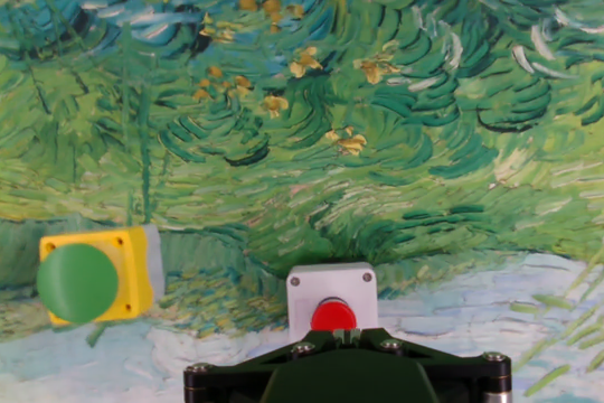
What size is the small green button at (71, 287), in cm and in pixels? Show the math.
Real size ~ 5.9 cm
Edges: (49, 310), (105, 254)
Size in pixels = sqrt((105 - 49)**2 + (310 - 254)**2) = 79 px
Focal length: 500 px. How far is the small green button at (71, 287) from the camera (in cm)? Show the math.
Distance from the camera = focal length * real size / size in pixels = 500 * 5.9 / 79 = 37.3 cm
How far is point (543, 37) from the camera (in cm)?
46.7
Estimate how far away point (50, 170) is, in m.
0.460
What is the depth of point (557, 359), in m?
0.485
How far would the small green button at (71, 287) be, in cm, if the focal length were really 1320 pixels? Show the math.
Distance from the camera = focal length * real size / size in pixels = 1320 * 5.9 / 79 = 98.6 cm
